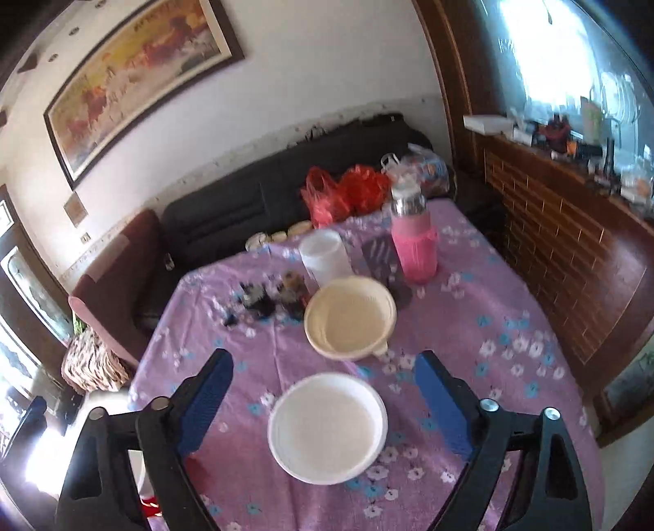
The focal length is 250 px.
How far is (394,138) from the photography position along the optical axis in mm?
1237

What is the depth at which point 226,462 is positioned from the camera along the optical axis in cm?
30.5

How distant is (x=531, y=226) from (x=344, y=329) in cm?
95.1

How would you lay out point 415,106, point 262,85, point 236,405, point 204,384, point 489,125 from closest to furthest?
point 204,384 → point 236,405 → point 489,125 → point 262,85 → point 415,106

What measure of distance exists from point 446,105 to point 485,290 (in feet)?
4.48

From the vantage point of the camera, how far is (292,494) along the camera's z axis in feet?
0.82

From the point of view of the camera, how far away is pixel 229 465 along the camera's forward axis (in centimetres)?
30.1

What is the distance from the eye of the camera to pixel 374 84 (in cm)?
122.6

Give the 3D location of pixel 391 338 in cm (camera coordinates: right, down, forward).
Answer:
(11.3, 9.1, 39.5)

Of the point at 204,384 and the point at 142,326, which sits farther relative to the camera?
the point at 142,326

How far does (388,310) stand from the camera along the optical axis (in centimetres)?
37.7

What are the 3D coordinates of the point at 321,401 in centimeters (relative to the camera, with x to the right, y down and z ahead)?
(-0.2, 16.7, 32.5)

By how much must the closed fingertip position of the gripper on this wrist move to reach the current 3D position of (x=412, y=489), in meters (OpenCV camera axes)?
(0.110, 0.220, 0.088)

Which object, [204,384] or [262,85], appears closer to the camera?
[204,384]

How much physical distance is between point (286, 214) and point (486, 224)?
1.08 metres

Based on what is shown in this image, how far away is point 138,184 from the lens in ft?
4.83

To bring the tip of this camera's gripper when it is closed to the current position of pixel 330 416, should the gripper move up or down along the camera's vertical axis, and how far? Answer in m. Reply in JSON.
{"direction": "down", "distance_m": 0.154}

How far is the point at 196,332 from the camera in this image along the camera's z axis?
1.842ft

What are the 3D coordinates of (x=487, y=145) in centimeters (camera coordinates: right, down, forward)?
(81.2, -67.5, 90.5)

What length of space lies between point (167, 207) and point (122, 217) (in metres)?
0.62

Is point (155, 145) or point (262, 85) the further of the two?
point (155, 145)

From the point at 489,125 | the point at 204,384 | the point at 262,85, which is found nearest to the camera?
the point at 204,384

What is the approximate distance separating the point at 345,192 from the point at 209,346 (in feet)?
3.04

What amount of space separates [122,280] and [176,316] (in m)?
1.02

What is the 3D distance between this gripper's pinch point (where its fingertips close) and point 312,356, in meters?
0.30

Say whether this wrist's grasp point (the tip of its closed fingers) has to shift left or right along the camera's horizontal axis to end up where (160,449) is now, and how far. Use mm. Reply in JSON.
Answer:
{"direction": "left", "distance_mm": 48}

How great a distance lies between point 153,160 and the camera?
138.6cm
